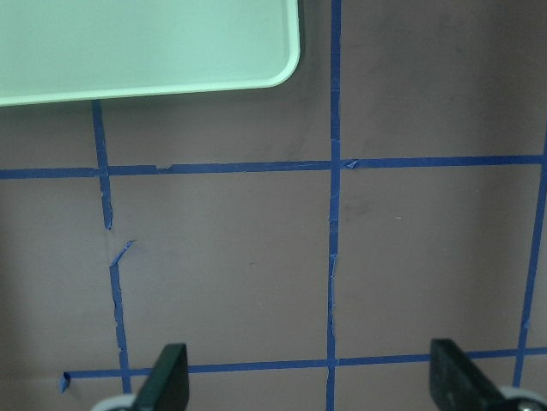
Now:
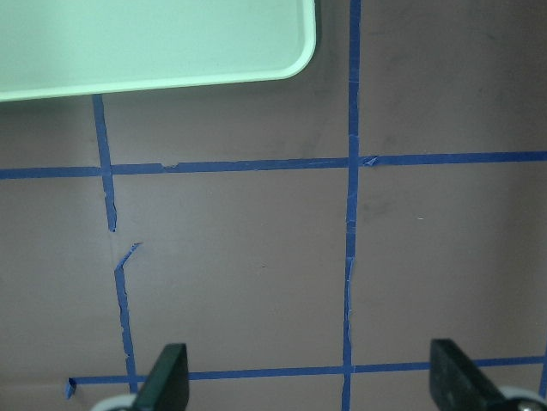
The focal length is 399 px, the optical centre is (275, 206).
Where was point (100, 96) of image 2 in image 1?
[98, 102]
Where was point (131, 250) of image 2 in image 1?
[126, 247]
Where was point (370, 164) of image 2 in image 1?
[351, 167]
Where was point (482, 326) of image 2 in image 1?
[457, 320]
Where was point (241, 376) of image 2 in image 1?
[230, 369]
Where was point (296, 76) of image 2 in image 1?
[281, 85]
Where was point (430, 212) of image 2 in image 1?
[407, 212]
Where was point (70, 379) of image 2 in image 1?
[65, 373]
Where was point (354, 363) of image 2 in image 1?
[337, 356]
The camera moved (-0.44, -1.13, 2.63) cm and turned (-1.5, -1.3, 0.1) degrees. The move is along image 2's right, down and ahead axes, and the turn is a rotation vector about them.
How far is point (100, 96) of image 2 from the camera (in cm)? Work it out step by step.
In image 1: (98, 102)
Lens distortion: small
With the camera's turn undone = (98, 102) rotated by (1.5, 1.3, -0.1) degrees = (107, 92)
Shift in x = 107 - 100 = 7 px, too small to triangulate
Depth ≈ 36.9 cm
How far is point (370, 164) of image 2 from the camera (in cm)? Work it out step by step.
In image 1: (351, 167)
Lens distortion: small
With the camera's turn undone = (351, 167) rotated by (1.5, 1.3, -0.1) degrees = (361, 156)
Shift in x = 361 - 370 = -9 px, too small to triangulate
Depth ≈ 39.6 cm
